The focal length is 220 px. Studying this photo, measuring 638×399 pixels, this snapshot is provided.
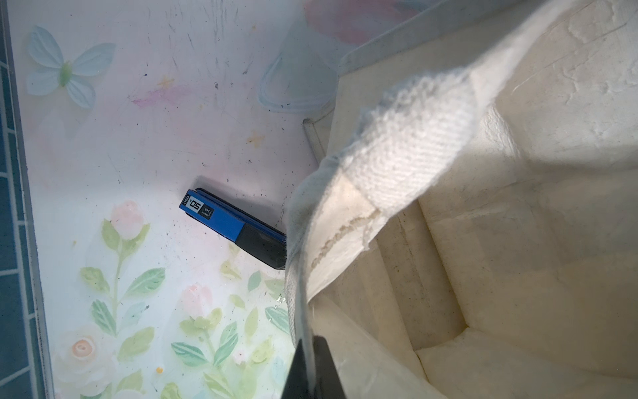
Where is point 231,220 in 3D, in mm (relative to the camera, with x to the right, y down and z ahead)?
(-92, 8, 257)

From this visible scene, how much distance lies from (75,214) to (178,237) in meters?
0.13

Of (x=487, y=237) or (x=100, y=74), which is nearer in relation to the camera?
(x=487, y=237)

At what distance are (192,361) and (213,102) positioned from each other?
315mm

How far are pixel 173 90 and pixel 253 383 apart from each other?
372 mm

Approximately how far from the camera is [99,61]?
0.951 feet

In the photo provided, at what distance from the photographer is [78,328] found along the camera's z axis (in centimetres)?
28.5

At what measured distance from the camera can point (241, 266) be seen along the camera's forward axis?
0.30m

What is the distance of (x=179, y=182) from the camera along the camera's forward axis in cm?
28.9

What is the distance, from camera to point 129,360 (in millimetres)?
287

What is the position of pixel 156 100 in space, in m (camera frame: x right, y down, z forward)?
(-0.201, -0.136, 0.290)

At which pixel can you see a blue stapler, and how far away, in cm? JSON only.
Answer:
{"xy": [231, 224], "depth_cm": 25.7}

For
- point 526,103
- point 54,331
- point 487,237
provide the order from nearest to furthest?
point 526,103
point 487,237
point 54,331

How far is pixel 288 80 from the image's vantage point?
29.7cm

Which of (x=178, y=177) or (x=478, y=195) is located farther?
(x=178, y=177)

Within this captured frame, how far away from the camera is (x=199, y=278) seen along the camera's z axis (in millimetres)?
294

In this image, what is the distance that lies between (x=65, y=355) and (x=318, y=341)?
39.6 cm

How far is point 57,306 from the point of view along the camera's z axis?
0.28 metres
